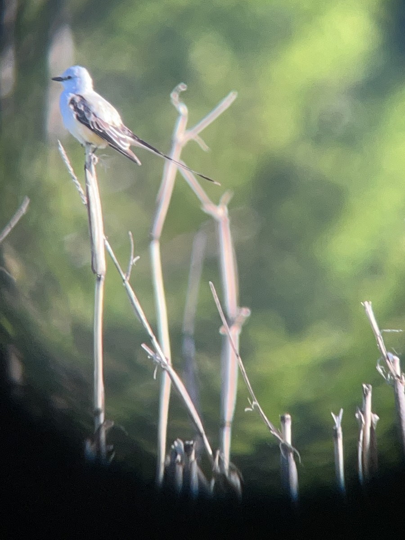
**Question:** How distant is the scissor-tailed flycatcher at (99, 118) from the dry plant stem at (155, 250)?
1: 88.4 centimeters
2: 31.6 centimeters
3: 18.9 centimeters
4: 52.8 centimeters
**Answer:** 3

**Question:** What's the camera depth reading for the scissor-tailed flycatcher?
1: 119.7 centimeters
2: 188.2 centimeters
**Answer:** 1

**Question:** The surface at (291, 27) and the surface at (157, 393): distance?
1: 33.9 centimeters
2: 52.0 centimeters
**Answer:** 2

